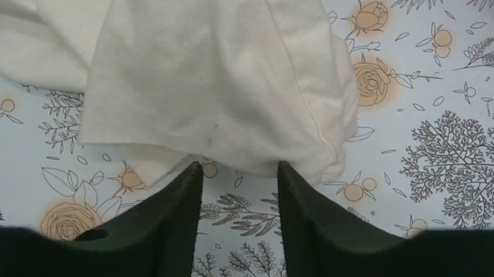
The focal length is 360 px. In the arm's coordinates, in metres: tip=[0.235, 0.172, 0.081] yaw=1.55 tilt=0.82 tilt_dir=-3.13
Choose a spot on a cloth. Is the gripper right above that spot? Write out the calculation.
Cloth: pixel (186, 5)
Spot straight below the gripper: (241, 160)
Offset right in the picture ≈ -0.022 m
Offset up in the picture ≈ 0.069 m
Picture right, in the arm's axes = (cos(yaw), sin(yaw)) = (cos(1.55), sin(1.55)) = (0.021, 1.000)
Picture up, in the arm's axes = (-sin(yaw), cos(yaw)) = (-1.000, 0.021)
Move = offset right * picture right + offset up * picture up = -0.022 * (0.021, 1.000) + 0.069 * (-1.000, 0.021) = (-0.069, -0.021) m
Target = tip + move = (0.235, 0.172) + (-0.069, -0.021) = (0.166, 0.151) m
Length of the move = sqrt((-0.069)^2 + (-0.021)^2) = 0.072 m
Lined up (within 0.02 m)? 0.072 >= 0.02, so no
